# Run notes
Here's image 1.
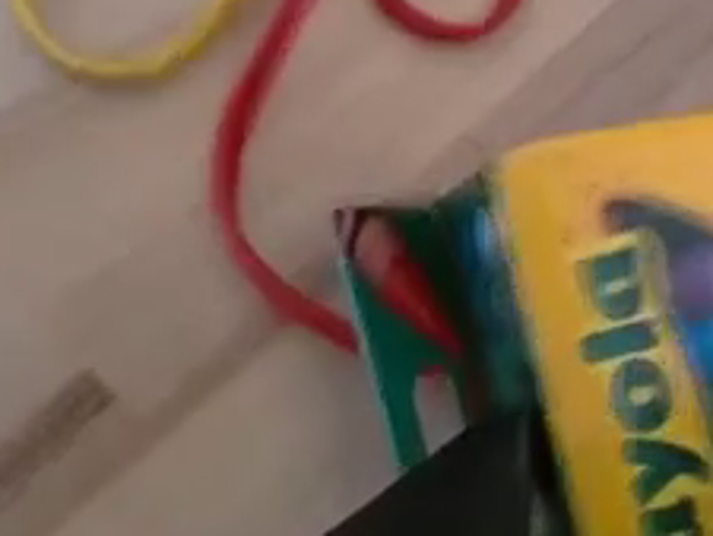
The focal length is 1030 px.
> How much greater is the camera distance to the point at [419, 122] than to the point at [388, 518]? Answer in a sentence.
Along the optical axis, the point at [419, 122] is offset behind the point at [388, 518] by 50 mm.
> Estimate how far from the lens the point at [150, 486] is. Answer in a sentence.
Seen from the camera, the point at [150, 486] lies at a depth of 120 mm.
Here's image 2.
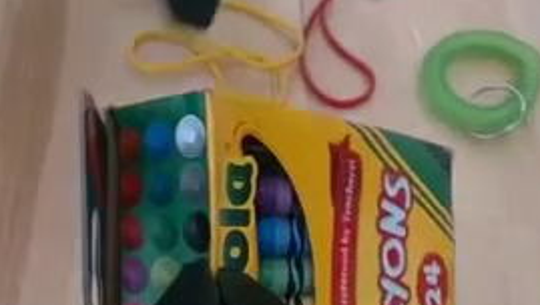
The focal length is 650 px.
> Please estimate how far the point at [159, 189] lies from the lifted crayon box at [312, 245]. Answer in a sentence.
The actual distance between the point at [159, 189] and the lifted crayon box at [312, 245] is close to 34 mm.
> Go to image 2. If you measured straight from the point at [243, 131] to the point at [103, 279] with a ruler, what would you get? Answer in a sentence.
The actual distance between the point at [243, 131] and the point at [103, 279] is close to 38 mm.
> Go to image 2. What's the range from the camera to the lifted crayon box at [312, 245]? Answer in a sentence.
In camera coordinates, the lifted crayon box at [312, 245] has a depth of 132 mm.
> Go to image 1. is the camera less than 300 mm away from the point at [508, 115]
Yes.
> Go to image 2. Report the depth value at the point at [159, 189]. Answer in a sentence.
Measured from the camera, the point at [159, 189] is 116 mm away.
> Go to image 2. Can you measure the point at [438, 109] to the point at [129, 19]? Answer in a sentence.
Measured point to point, the point at [438, 109] and the point at [129, 19] are 147 mm apart.
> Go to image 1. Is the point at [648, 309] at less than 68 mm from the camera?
No.
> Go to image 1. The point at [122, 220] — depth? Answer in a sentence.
The distance between the lens and the point at [122, 220] is 123 mm.
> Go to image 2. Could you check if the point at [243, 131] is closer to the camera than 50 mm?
No.
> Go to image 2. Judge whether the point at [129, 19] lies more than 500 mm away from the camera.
No.
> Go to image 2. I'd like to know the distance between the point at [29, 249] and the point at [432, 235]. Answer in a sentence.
The straight-line distance between the point at [29, 249] and the point at [432, 235] is 154 mm.
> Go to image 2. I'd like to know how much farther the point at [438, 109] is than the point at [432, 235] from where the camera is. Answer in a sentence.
The depth gap between the point at [432, 235] and the farther point at [438, 109] is 119 mm.
